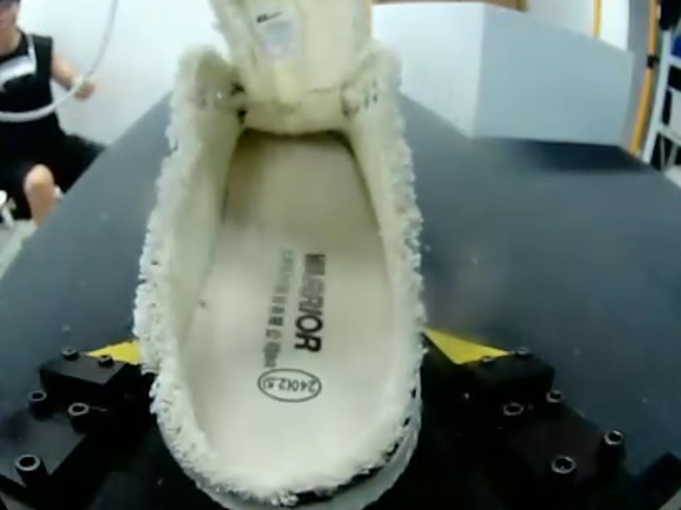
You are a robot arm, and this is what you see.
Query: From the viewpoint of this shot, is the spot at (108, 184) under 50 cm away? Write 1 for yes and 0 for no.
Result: 1
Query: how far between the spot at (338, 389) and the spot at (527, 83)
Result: Around 36.2 cm.
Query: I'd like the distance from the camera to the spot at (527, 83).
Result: Somewhere near 30.4 cm.
